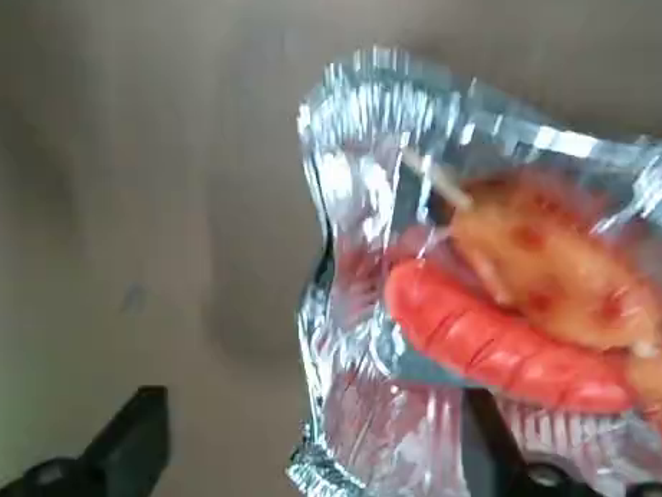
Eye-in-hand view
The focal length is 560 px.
* **the foil pan at (372, 458) distance from lens:** 18.4 cm.
* **more distant: the surface at (226, 484) or the surface at (382, 38):** The surface at (226, 484).
* **measured distance the ingredients at (517, 349) to the foil pan at (372, 458):** 5.9 cm.
